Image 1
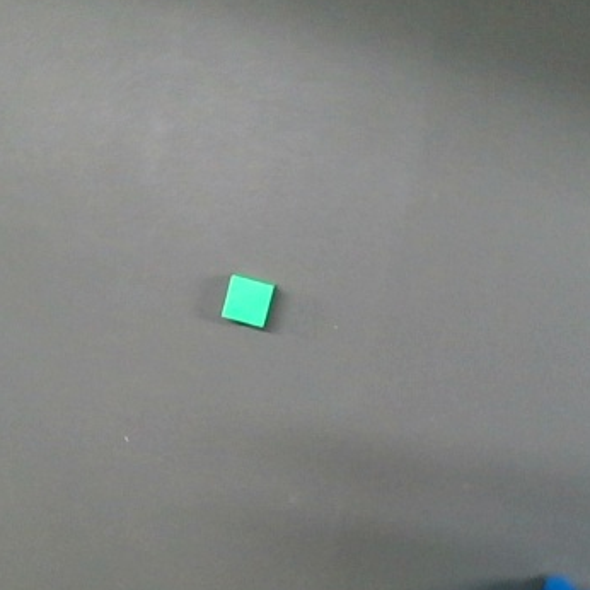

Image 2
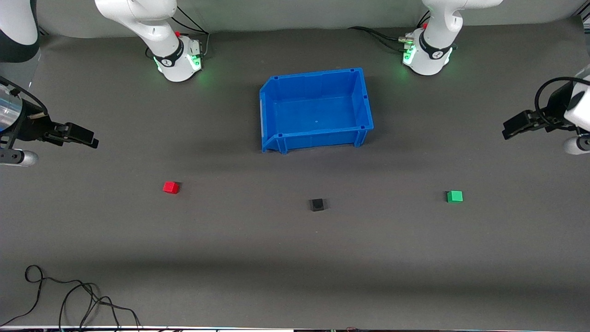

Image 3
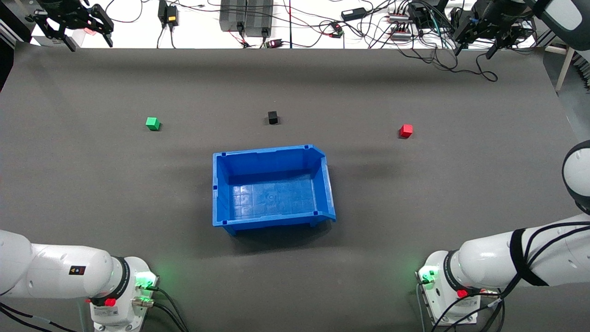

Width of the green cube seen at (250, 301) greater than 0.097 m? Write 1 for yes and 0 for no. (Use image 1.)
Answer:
0
